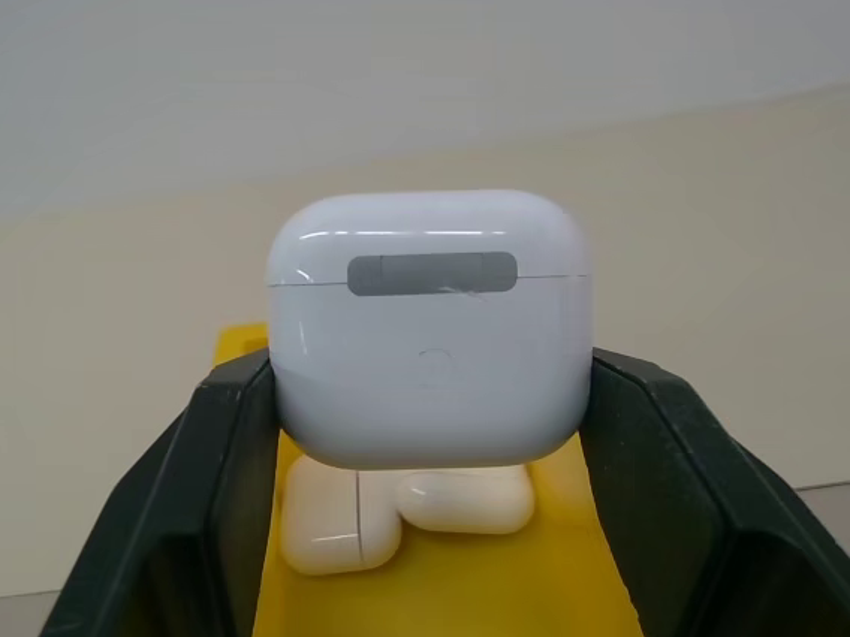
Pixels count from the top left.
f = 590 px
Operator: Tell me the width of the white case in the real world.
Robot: around 4.8 centimetres
